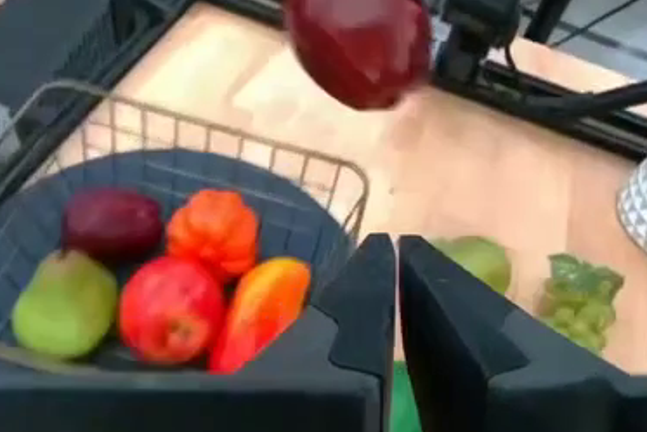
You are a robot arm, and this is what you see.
**If the red apple at 169,314 were pushed sideways toward the image's middle, would it go right or left?**
right

**To fix the centring error on the red apple at 169,314, should the camera be rotated right or left?**
left

**If you counted objects on each side of the photo's vertical midline, which side's count, left or right, would include the green pear at 66,302?**
left

